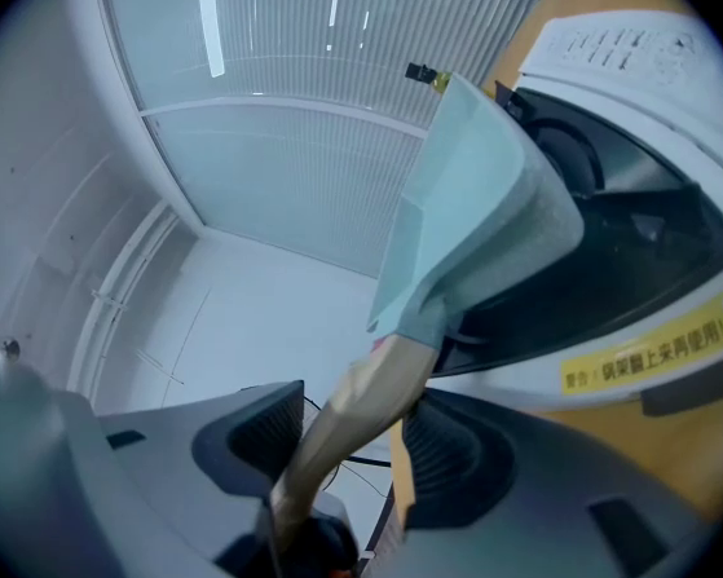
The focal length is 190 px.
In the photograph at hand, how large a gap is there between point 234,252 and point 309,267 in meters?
0.74

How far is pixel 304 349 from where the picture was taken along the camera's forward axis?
1.37 m

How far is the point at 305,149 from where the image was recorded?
2.321 feet

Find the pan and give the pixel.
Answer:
(480, 202)

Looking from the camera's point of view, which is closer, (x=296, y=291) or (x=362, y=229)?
(x=362, y=229)

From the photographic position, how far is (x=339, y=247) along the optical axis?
1292 millimetres

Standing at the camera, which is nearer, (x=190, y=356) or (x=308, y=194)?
(x=308, y=194)

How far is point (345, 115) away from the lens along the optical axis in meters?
0.56

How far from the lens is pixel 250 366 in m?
1.29

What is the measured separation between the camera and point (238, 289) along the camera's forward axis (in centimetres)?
146.4

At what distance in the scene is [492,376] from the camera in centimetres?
9.7

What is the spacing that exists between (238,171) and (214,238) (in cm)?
100.3

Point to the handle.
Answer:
(351, 409)

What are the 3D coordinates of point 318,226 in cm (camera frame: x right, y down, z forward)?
(-26.2, -38.5, 115.7)

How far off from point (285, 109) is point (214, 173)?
0.68m

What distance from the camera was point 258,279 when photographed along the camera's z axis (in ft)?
4.89

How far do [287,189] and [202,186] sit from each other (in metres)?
0.71

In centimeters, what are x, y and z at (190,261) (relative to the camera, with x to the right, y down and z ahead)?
(-167.3, -26.0, 152.1)
